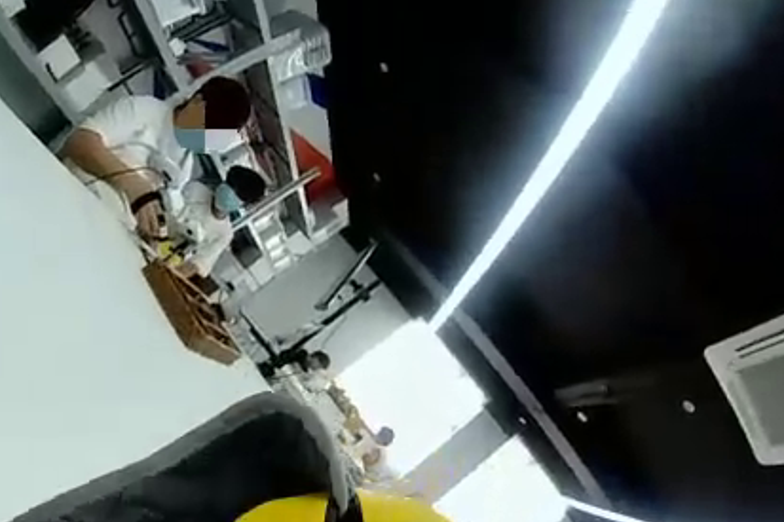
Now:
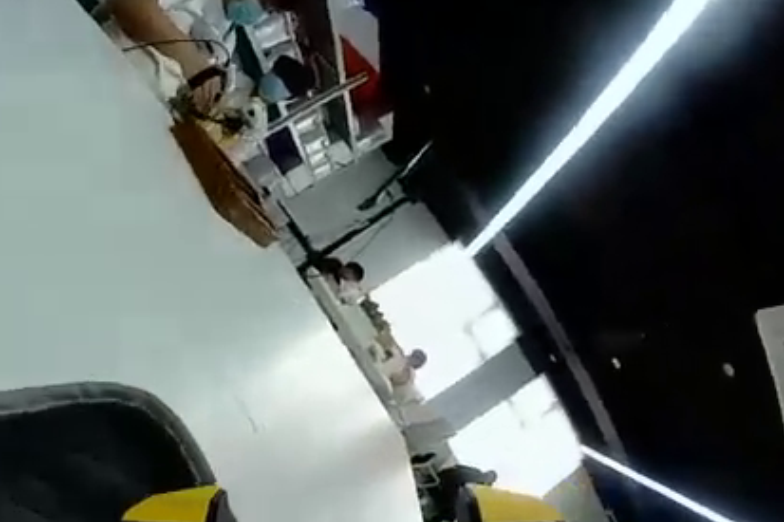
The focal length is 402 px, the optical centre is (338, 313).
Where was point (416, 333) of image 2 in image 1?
[385, 412]
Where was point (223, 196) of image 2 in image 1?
[189, 333]
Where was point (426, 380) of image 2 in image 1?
[399, 457]
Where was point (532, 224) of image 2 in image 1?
[487, 296]
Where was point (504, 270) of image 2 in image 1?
[466, 341]
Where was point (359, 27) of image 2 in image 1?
[309, 121]
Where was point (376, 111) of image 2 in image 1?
[331, 200]
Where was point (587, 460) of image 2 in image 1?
[570, 510]
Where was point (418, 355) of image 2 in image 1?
[386, 433]
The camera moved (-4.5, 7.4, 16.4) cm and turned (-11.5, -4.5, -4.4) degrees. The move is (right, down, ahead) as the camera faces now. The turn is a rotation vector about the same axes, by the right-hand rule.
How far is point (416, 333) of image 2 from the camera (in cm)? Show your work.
In image 1: (385, 412)
Lens distortion: small
With the camera's turn undone = (385, 412) rotated by (11.5, 4.5, 4.4) degrees = (411, 334)
Disparity in x = 411 − 416 = -5 px, too small to triangulate
Depth by eye ≈ 578.1 cm
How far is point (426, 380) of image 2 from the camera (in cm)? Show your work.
In image 1: (399, 457)
Lens distortion: small
With the camera's turn undone = (399, 457) rotated by (11.5, 4.5, 4.4) degrees = (420, 378)
Disparity in x = 420 − 426 = -6 px, too small to triangulate
Depth by eye ≈ 568.9 cm
